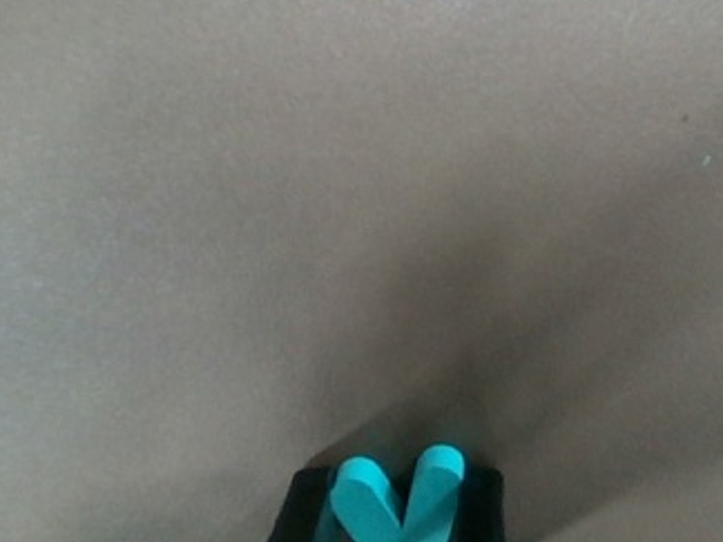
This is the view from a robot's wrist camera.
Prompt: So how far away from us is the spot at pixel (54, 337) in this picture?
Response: Approx. 15.9 centimetres.

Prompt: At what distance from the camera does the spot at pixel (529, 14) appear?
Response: Approx. 13.2 centimetres.

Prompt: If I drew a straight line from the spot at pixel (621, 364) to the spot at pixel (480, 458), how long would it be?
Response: Approx. 3.0 centimetres.

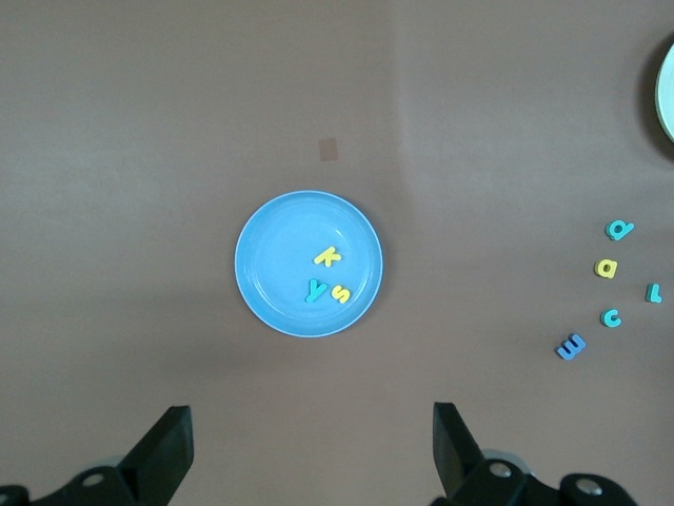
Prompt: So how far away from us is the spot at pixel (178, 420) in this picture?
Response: Approx. 13.7 centimetres.

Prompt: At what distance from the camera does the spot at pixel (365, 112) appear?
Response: Approx. 54.8 centimetres.

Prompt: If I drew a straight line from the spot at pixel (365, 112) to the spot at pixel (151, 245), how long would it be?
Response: Approx. 34.8 centimetres.

